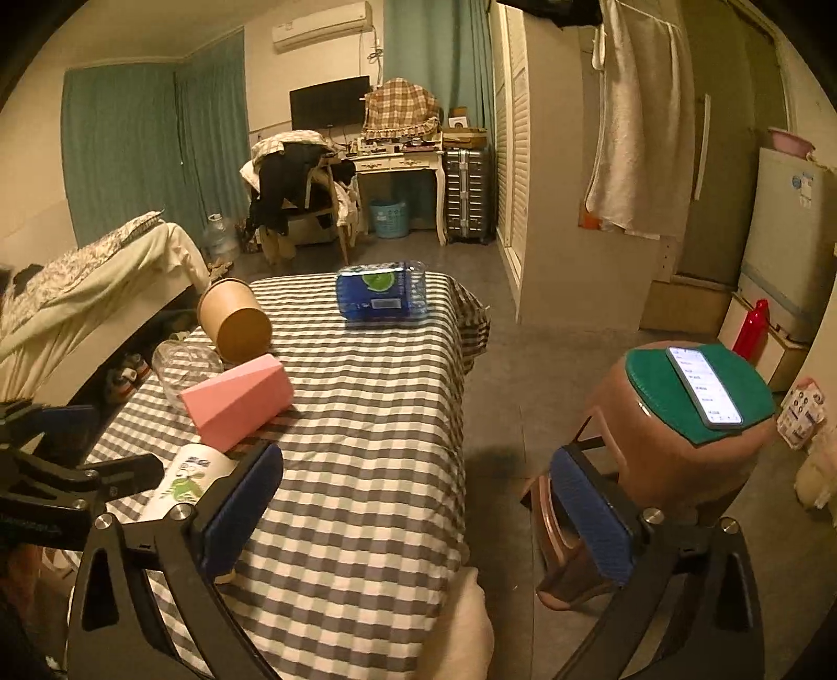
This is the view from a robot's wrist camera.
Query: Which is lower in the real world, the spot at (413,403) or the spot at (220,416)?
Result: the spot at (413,403)
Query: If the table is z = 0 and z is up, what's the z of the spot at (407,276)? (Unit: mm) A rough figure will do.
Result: 56 mm
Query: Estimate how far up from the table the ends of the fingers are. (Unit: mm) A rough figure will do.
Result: 95 mm
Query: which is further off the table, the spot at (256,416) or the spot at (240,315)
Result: the spot at (240,315)
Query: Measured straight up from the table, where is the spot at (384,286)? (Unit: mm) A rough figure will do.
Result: 48 mm
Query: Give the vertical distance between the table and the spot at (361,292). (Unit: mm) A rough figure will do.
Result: 42 mm
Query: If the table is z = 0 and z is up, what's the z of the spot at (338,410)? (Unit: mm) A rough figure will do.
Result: 0 mm
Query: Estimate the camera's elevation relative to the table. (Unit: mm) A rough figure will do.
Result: 199 mm
